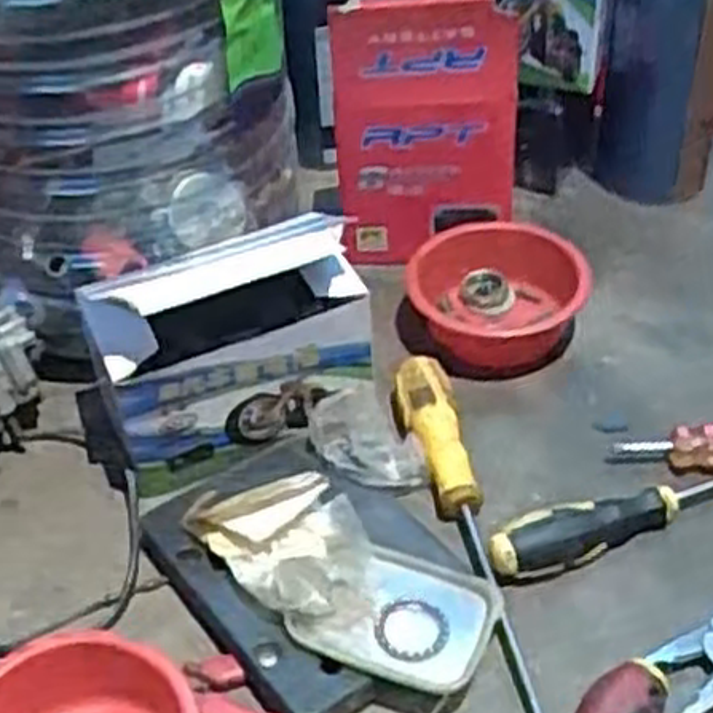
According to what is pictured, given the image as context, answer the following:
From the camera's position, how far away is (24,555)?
0.667 meters

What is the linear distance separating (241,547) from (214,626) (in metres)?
0.043

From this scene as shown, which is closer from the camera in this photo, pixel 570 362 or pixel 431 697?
pixel 431 697

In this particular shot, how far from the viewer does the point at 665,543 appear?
0.649 m

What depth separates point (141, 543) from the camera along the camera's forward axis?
25.59 inches

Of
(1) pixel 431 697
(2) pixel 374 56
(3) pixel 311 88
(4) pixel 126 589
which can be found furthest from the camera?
(3) pixel 311 88

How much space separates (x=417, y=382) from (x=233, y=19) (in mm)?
248

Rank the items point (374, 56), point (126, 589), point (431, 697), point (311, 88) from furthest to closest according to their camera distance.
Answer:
1. point (311, 88)
2. point (374, 56)
3. point (126, 589)
4. point (431, 697)

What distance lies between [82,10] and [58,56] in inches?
1.15

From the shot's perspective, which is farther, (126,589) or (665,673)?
(126,589)

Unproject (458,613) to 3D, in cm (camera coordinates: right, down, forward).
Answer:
(5.2, 13.2, 59.8)

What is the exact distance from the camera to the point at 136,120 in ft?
2.096

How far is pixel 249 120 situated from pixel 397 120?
12.0cm

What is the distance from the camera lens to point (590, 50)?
82.6cm

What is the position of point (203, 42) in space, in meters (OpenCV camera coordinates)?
(-0.088, -0.182, 0.645)

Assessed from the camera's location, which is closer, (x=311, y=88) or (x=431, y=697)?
(x=431, y=697)

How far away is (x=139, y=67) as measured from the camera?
62.4 centimetres

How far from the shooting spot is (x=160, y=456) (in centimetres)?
67.7

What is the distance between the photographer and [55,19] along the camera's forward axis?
581mm

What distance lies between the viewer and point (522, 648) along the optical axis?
0.598 m

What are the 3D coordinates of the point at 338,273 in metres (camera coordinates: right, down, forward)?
(-0.010, -0.048, 0.655)

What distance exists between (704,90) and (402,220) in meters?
0.249

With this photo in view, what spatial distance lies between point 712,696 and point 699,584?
65 millimetres
